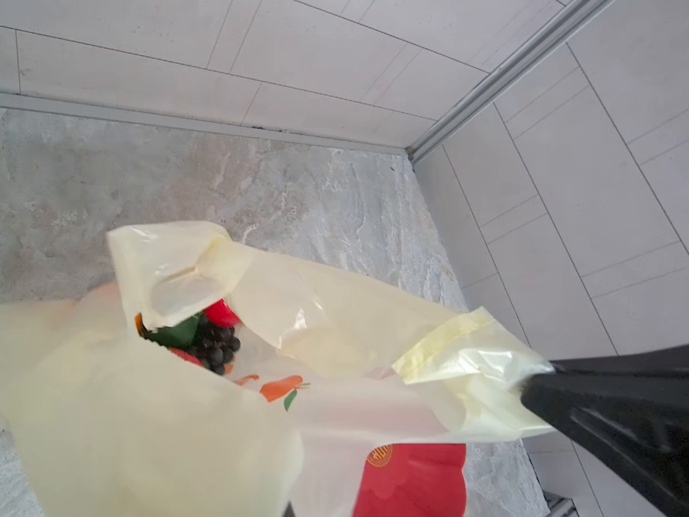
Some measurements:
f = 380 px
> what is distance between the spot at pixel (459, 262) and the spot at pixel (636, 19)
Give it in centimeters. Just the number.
45.3
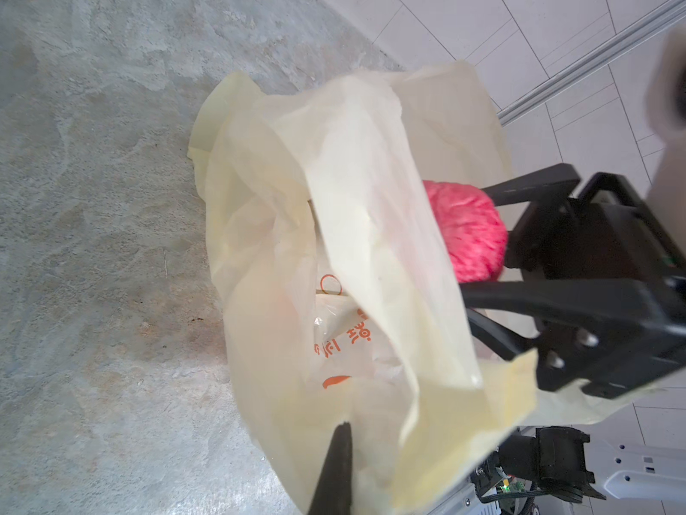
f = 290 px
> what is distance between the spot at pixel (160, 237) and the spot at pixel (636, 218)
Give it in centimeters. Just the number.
32.2
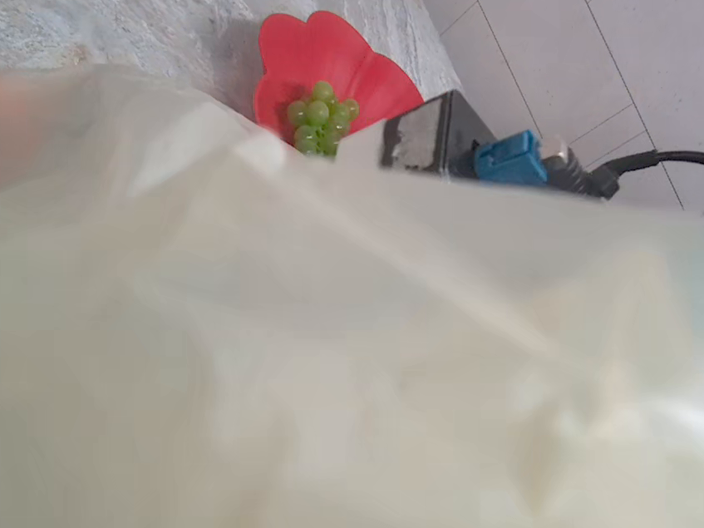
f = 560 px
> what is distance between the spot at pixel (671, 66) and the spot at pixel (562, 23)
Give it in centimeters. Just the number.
15.4
